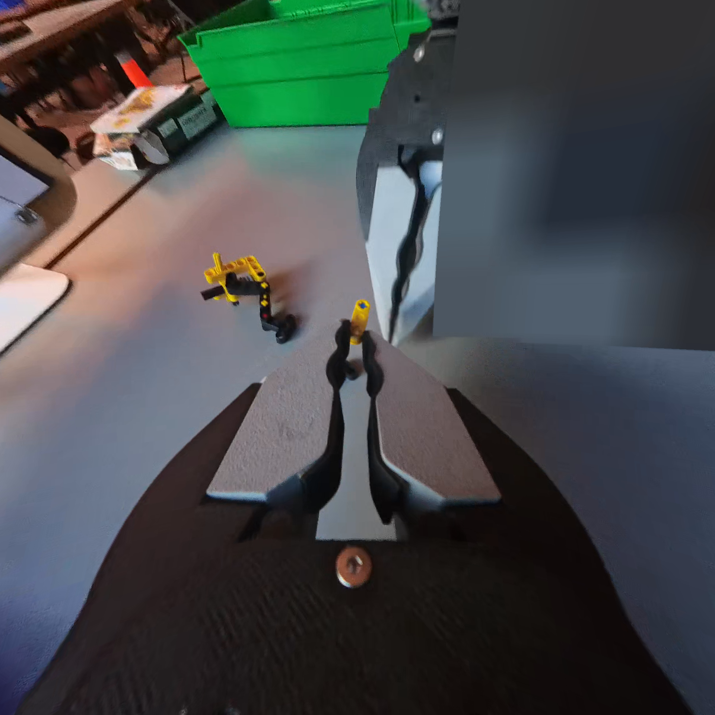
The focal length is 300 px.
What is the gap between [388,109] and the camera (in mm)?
162

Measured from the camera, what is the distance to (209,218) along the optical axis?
1.105 feet

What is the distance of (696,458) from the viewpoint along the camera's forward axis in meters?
0.145

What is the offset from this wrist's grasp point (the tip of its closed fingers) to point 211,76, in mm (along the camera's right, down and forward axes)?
(-195, -360, 249)

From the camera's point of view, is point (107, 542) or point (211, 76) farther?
point (211, 76)

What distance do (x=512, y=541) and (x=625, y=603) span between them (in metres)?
0.124

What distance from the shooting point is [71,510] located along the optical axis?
0.606ft

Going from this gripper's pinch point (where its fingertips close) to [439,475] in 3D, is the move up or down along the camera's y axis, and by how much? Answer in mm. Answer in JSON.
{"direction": "down", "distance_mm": 42}

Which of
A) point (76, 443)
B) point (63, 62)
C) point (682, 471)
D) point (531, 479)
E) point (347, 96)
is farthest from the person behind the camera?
point (63, 62)

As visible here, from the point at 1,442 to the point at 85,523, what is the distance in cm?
11.4

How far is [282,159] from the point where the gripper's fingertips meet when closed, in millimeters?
344

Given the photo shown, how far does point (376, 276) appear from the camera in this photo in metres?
0.182

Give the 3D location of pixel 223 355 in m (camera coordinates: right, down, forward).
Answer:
(-0.102, -0.002, 0.230)

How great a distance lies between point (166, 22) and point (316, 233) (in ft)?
18.460

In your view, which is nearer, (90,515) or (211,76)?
(90,515)

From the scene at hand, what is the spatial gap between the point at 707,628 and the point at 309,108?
54.8 cm

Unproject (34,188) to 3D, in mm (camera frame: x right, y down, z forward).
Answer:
(-278, -145, 257)

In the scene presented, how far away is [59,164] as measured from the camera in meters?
0.278

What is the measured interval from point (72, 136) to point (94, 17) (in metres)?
2.123

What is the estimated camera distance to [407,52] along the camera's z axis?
0.508 ft

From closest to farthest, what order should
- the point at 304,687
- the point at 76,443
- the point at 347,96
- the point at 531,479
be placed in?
the point at 304,687 < the point at 531,479 < the point at 76,443 < the point at 347,96

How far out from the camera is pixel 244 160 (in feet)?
1.307

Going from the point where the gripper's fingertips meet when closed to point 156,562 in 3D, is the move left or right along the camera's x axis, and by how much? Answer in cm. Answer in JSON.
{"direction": "left", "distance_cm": 3.6}

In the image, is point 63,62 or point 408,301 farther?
point 63,62

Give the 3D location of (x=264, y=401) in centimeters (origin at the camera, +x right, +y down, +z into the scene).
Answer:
(-2.7, 1.3, 8.9)

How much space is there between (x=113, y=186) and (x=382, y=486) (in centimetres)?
57.3

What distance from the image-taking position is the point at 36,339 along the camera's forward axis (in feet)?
0.912
